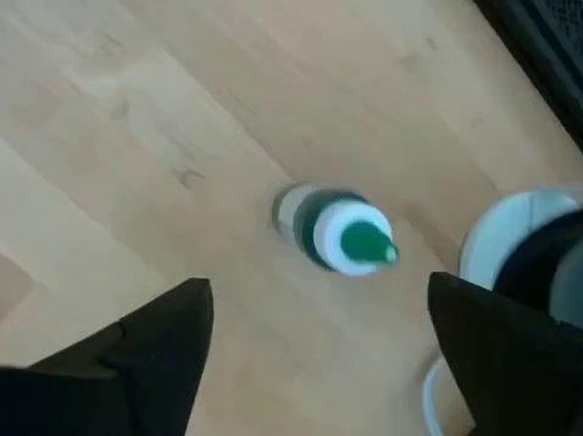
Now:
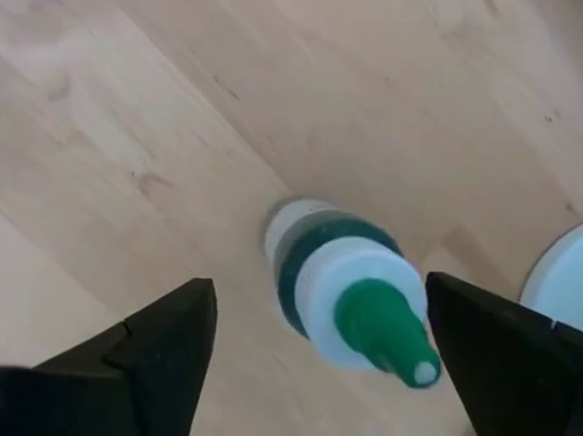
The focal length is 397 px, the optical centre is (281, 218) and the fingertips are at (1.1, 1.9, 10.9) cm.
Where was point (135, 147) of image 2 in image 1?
[177, 151]
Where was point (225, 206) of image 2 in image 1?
[244, 192]
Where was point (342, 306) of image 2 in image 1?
[344, 239]
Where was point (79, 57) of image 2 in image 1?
[134, 86]
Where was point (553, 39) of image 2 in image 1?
[475, 65]
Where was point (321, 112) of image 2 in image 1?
[312, 120]
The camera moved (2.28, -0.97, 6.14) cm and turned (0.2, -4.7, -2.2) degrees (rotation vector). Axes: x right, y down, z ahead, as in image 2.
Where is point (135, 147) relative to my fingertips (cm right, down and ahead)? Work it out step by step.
In image 1: (177, 151)
Lens distortion: small
Corrected for the turn = (177, 151) rotated by (-0.2, 4.7, 2.2) degrees = (214, 150)
Parallax in x = 214 − 135 = 79 px
Pixels from centre = 214 − 281 = -67 px
Depth = (focal length × move right − pixels from centre × move ahead) / parallax = (397 × 2.28 − (-67) × 6.14) / 79 = (905.16 − (-411.38)) / 79 = 1316.54 / 79 = 16.7 cm
Right of the camera = (x − centre x) × depth / focal length = (135 − 281) × 16.7 / 397 = -6.1 cm
Down from the camera = (y − centre y) × depth / focal length = (147 − 218) × 16.7 / 397 = -3.0 cm
From the fingertips = (right, down, depth) − fingertips = (-6.1, -3.0, 16.7) − (1.1, 1.9, 10.9) = (-7.2, -4.9, 5.8) cm
Between the fingers? no
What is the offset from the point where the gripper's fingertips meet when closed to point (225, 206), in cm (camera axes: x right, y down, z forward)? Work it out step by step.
In image 1: (244, 192)
Lens distortion: small
Corrected for the turn = (244, 192) rotated by (-0.2, 4.7, 2.2) degrees = (278, 193)
Parallax in x = 278 − 225 = 53 px
Pixels from centre = 278 − 281 = -3 px
Depth = (focal length × move right − pixels from centre × move ahead) / parallax = (397 × 2.28 − (-3) × 6.14) / 53 = (905.16 − (-18.42)) / 53 = 923.58 / 53 = 17.4 cm
Right of the camera = (x − centre x) × depth / focal length = (225 − 281) × 17.4 / 397 = -2.5 cm
Down from the camera = (y − centre y) × depth / focal length = (206 − 218) × 17.4 / 397 = -0.5 cm
From the fingertips = (right, down, depth) − fingertips = (-2.5, -0.5, 17.4) − (1.1, 1.9, 10.9) = (-3.6, -2.4, 6.5) cm
Between the fingers? no
